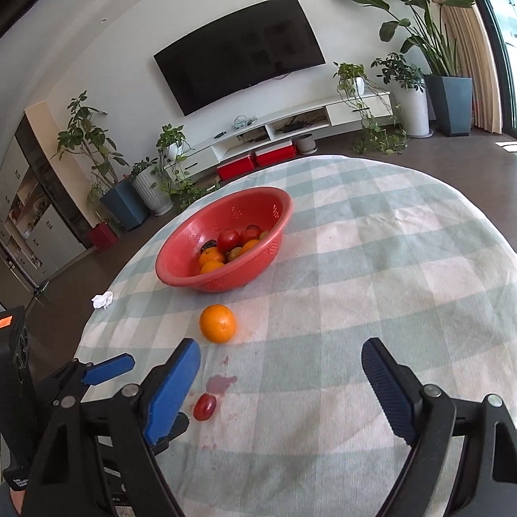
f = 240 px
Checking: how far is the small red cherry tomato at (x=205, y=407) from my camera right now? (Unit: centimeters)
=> It's roughly 18.1 centimeters from the lens.
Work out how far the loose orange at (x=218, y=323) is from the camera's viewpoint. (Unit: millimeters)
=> It's roughly 225 millimeters from the lens.
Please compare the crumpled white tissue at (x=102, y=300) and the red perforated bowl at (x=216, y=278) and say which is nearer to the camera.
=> the red perforated bowl
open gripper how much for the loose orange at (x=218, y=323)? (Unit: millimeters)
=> Roughly 39 millimeters.
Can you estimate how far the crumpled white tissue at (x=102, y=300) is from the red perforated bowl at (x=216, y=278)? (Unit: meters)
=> It comes to 0.310 meters.
